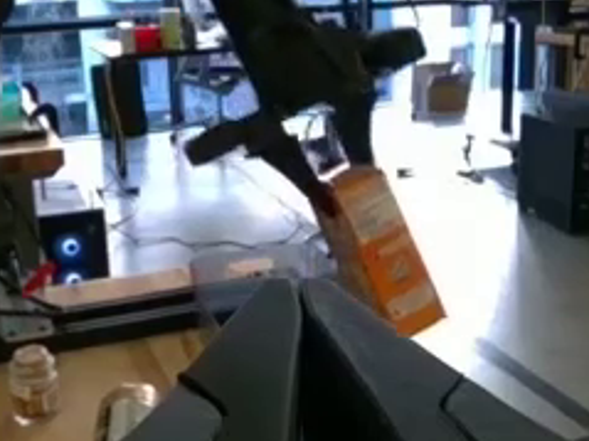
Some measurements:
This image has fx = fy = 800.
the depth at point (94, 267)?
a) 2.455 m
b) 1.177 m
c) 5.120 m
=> a) 2.455 m
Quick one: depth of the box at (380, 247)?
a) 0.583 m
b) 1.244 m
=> a) 0.583 m
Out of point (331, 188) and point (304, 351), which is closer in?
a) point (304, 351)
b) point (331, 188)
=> a) point (304, 351)
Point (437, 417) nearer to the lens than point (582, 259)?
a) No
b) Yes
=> b) Yes
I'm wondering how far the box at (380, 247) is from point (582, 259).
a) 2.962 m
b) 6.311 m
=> a) 2.962 m
